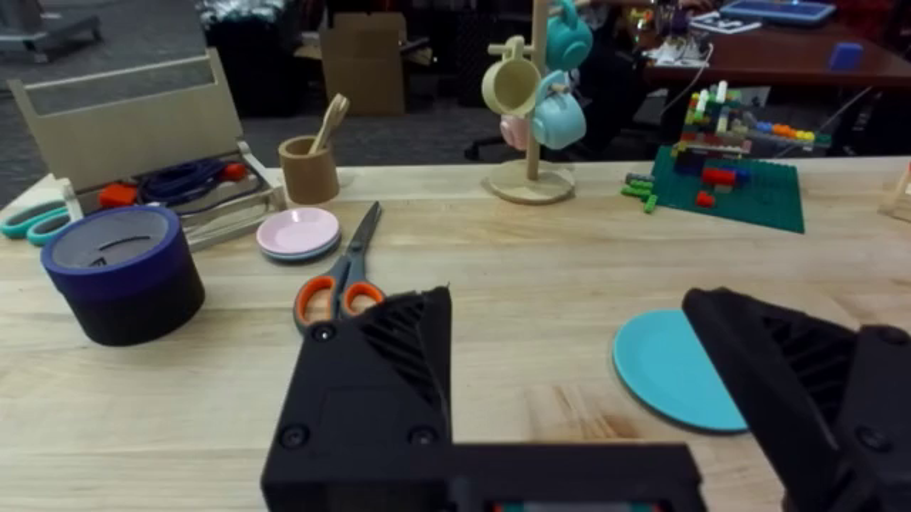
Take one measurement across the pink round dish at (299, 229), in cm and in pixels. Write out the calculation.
Physical size ≈ 7.9 cm
Opposite edges: (256, 237), (338, 224)
Size in the image = √((338 − 256)² + (237 − 224)²) = 83 px
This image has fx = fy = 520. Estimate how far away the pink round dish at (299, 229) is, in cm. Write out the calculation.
Depth = focal length × physical size / size in the image = 520 × 7.9 / 83 = 49.5 cm
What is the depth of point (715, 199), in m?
0.578
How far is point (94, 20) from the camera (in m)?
4.560
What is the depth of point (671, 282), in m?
0.468
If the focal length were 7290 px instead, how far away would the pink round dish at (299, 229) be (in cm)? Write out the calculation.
Depth = focal length × physical size / size in the image = 7290 × 7.9 / 83 = 693.9 cm
